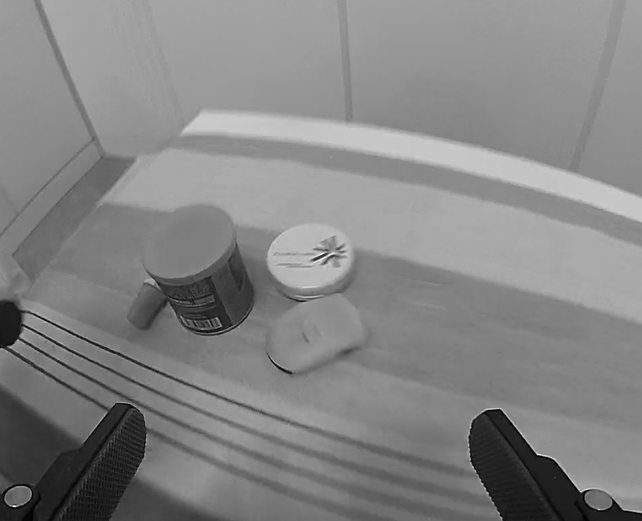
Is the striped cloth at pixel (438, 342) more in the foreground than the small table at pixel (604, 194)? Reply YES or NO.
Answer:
YES
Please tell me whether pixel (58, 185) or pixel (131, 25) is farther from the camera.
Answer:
pixel (58, 185)
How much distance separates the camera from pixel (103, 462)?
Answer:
0.079 meters
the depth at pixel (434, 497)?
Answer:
0.176 meters
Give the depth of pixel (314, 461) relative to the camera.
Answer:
0.193 meters
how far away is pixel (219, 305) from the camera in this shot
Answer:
0.230 meters
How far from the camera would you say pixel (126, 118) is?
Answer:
1.067 meters
